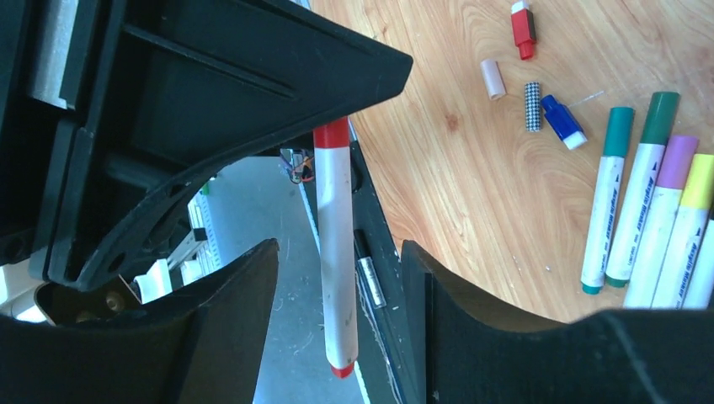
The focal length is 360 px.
What left-right shift would put the TCP in line with the white marker at (x=688, y=231)? No need to be exact.
right 8 inches
Need depth of the white marker at (x=688, y=231) from the camera. No need to be exact.
roughly 8 inches
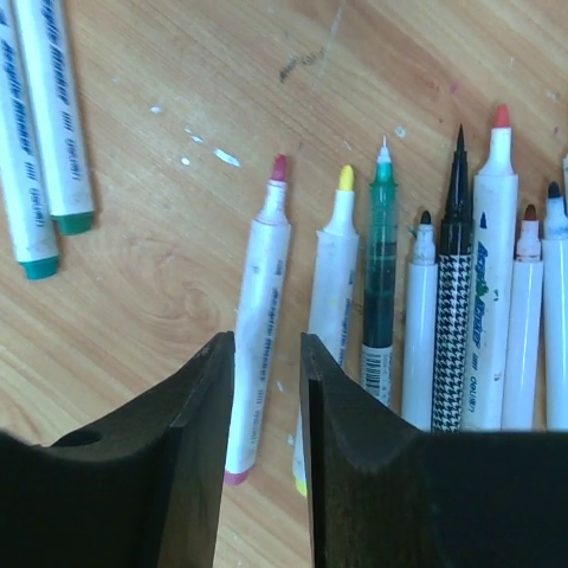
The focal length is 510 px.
What left-right shift would put the TCP in line with the white pen barrel at (x=557, y=249)? No need to be exact.
right 3 inches
Need depth of the dark green cap at (x=72, y=224) from the camera. No need to be exact.
roughly 6 inches
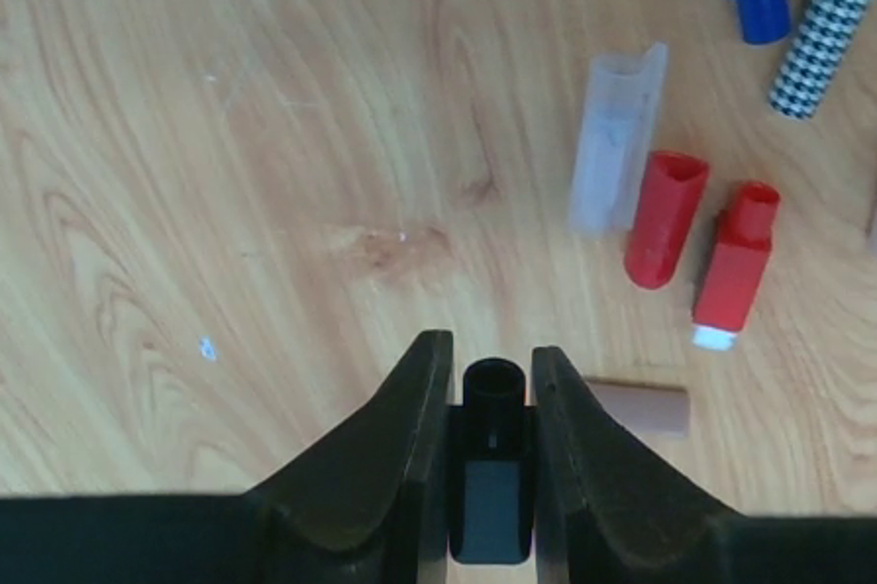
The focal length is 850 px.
Need depth of the red cap at (x=673, y=177) from the camera. No need to be exact.
roughly 7 inches
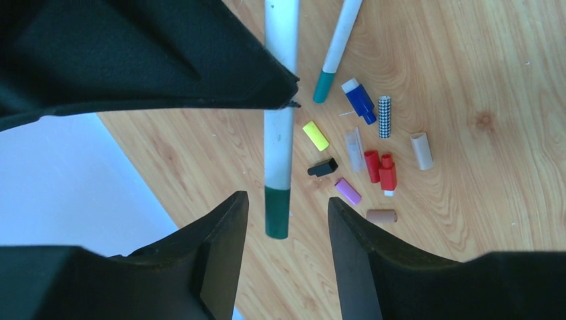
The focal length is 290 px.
Need depth of the red cap at (x=372, y=156) from the camera. No need to be exact.
roughly 10 inches
